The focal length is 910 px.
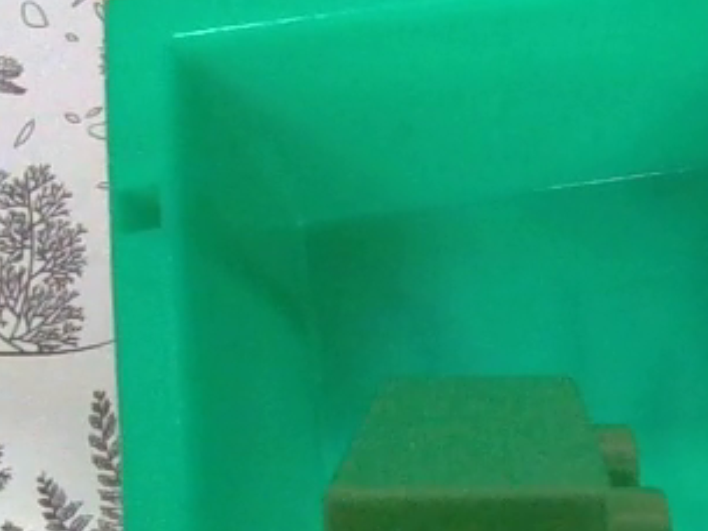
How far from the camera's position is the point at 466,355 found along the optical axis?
19.3 cm

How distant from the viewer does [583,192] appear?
19.7cm

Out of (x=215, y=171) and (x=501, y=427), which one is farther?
(x=215, y=171)

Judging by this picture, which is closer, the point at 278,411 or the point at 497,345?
the point at 278,411

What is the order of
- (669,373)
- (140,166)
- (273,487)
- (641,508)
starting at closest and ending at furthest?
(641,508) → (140,166) → (273,487) → (669,373)

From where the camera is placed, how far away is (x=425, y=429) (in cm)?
7.8

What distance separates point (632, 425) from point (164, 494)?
0.102m

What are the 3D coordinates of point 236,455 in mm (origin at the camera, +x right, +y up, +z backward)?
(-17, -28, -136)

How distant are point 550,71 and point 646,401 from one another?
0.074m

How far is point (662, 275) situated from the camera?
18.8 cm

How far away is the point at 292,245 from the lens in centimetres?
19.5

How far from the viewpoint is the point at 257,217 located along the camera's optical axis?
170 mm

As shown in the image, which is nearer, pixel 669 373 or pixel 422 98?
pixel 422 98

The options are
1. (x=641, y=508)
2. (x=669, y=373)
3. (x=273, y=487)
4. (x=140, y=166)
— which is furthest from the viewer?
(x=669, y=373)

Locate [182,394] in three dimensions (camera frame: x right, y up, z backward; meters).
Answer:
(-0.022, -0.017, -0.122)

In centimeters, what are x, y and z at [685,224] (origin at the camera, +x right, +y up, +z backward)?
(7.2, 0.9, -19.0)

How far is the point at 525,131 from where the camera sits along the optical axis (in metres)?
0.171

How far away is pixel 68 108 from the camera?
0.232 m

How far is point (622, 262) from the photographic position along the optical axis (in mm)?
191

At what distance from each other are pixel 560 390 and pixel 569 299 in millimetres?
105

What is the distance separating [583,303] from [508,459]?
12.8cm

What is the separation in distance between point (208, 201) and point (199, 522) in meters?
0.049
